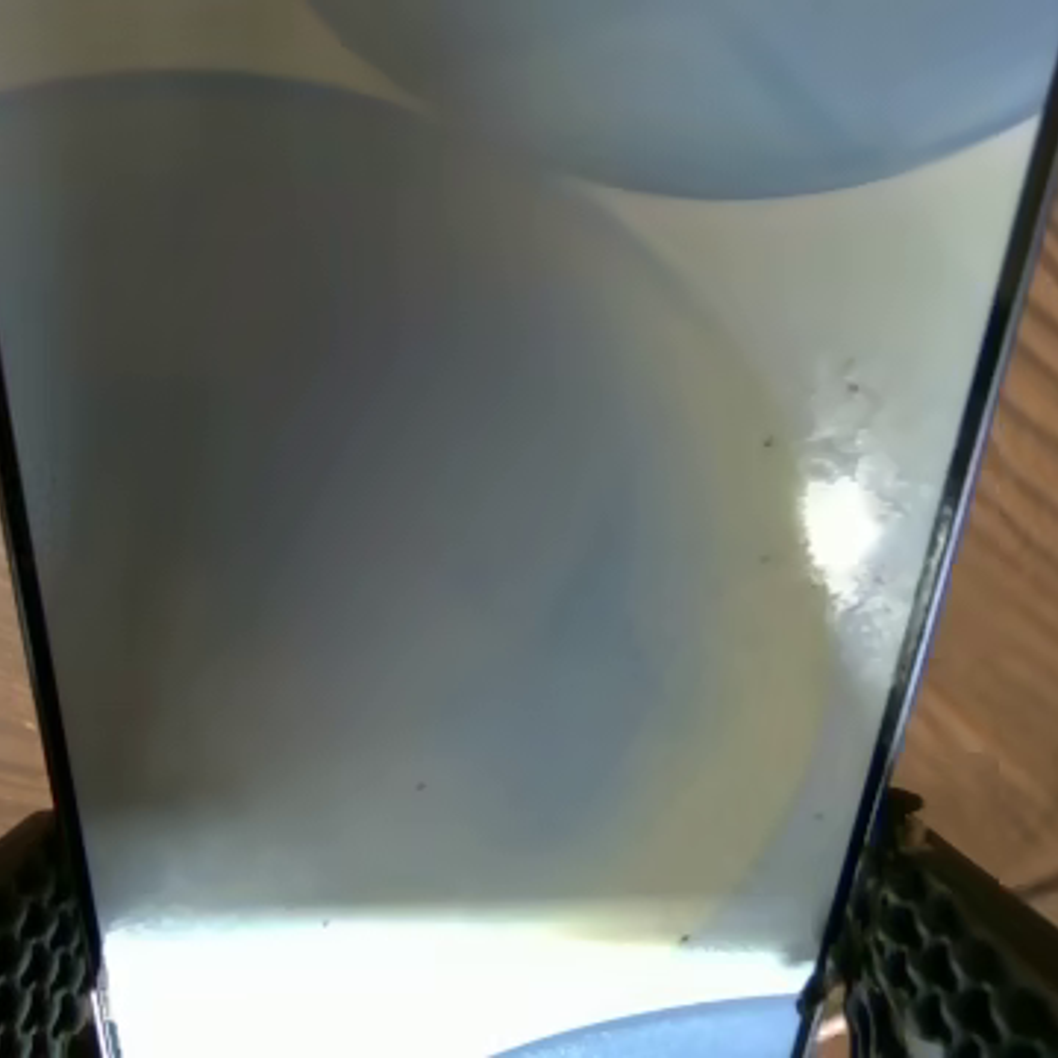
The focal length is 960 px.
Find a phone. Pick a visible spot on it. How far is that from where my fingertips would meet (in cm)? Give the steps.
Where the fingertips would meet: pixel (428, 868), depth ≈ 9.5 cm
Phone: pixel (465, 504), depth ≈ 7.1 cm
Forward = object depth − fingertip depth = 7.1 − 9.5 = -2.4 cm
Right of the fingertips ≈ 0.3 cm
Down from the fingertips ≈ -3.6 cm
Distance = √(forward² + right² + down²) = √((-2.4)² + 0.3² + (-3.6)²) = 4.3 cm
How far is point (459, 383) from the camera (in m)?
0.07
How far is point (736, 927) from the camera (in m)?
0.09
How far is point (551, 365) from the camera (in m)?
0.07
